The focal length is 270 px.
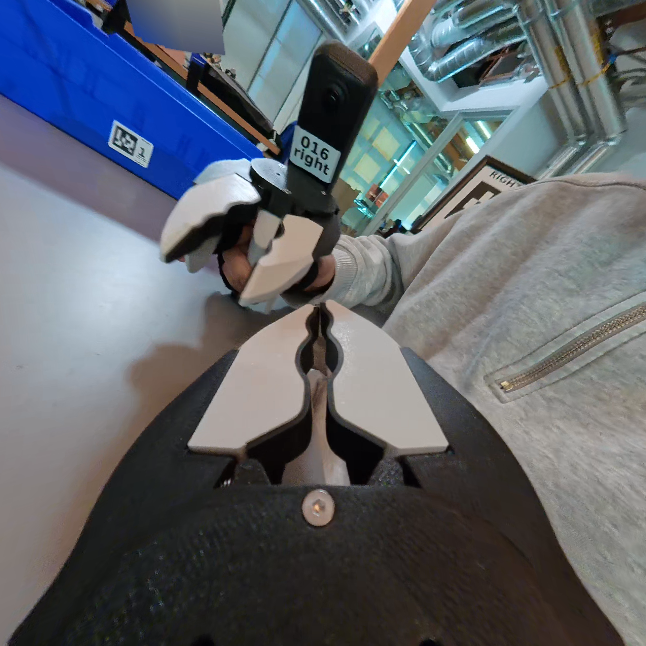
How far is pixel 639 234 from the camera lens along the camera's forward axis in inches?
8.39

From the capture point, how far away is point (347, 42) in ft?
13.975

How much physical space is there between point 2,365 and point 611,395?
339 millimetres

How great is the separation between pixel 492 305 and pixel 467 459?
0.846ft

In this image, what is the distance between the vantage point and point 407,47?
10.704 feet

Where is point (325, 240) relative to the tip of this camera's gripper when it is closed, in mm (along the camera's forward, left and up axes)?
(42, -3, 47)

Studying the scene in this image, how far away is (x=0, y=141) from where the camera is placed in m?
0.226

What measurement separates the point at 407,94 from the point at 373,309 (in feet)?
19.055

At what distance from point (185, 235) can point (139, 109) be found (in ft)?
0.927

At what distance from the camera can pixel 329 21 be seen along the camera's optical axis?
4.701m

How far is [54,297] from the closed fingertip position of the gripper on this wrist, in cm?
15.6

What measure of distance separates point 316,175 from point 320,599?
0.249 m

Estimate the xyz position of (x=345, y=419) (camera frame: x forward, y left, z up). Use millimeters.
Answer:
(71, -6, -25)

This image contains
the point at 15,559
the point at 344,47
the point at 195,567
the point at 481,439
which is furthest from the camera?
the point at 344,47

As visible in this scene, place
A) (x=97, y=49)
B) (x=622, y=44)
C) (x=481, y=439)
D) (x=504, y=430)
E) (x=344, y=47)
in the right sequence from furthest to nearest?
(x=622, y=44), (x=97, y=49), (x=504, y=430), (x=344, y=47), (x=481, y=439)

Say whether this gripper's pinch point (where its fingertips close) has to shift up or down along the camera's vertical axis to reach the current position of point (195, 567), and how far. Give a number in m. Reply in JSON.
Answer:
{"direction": "down", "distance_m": 0.048}

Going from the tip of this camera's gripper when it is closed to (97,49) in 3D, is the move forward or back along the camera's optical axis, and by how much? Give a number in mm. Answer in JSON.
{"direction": "forward", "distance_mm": 117}

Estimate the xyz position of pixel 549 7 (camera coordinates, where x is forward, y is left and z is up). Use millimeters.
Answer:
(1717, -1436, 1999)

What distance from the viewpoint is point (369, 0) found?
3.720m

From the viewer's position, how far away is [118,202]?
0.889 ft

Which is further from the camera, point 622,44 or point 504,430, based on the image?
point 622,44

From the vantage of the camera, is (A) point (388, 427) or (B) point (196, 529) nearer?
(B) point (196, 529)

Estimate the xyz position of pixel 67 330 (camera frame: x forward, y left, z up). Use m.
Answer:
(0.149, 0.140, -0.004)

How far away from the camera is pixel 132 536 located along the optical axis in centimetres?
4.9

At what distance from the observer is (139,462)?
0.061m

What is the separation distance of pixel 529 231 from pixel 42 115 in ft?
1.737
